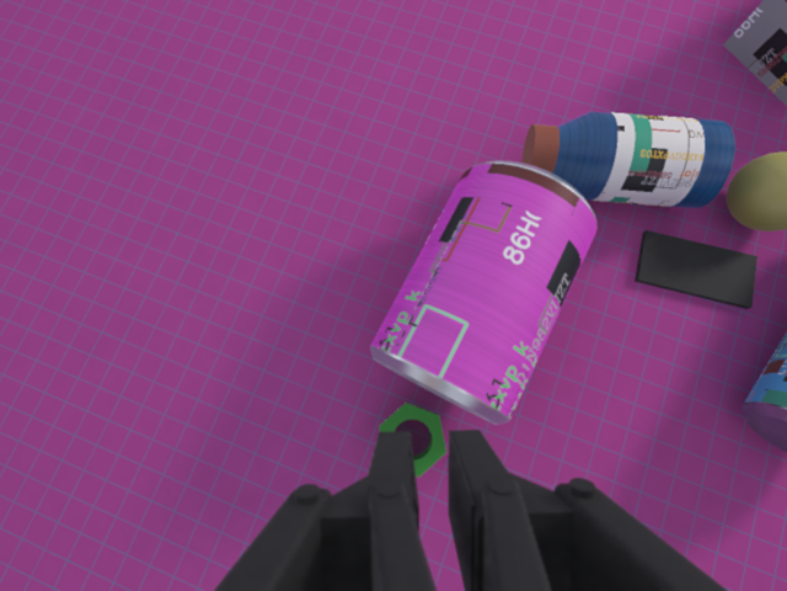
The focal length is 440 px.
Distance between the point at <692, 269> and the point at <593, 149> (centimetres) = 9.5
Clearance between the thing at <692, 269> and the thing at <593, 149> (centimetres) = 1.5
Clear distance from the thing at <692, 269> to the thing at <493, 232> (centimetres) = 4.8
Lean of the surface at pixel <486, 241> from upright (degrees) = 75
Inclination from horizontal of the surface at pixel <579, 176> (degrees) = 65
